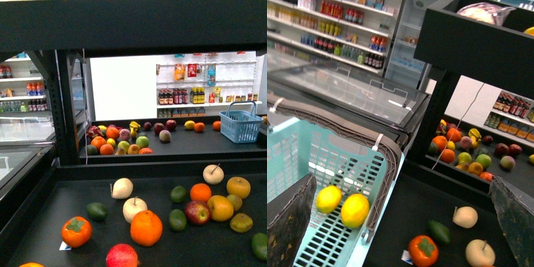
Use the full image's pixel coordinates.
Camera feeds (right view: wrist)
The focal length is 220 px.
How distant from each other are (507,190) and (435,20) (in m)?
0.390

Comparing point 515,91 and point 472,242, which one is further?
point 472,242

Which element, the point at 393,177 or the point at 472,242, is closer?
the point at 393,177

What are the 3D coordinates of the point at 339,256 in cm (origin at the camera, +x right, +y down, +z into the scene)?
(-12.8, 25.7, 44.7)

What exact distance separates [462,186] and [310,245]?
0.683 metres

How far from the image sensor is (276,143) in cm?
44.9

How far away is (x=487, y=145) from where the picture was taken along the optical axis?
162.0cm

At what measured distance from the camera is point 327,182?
578mm

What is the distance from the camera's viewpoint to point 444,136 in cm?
145.8

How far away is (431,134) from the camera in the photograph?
38.59 inches

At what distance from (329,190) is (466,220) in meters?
0.537

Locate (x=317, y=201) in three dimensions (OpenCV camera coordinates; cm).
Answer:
(-19.2, 15.7, 50.0)

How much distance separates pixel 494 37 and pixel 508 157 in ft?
3.782

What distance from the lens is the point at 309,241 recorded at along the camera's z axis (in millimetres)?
452

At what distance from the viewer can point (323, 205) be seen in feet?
1.631

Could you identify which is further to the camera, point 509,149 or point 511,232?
point 509,149

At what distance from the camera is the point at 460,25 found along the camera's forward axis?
0.401m
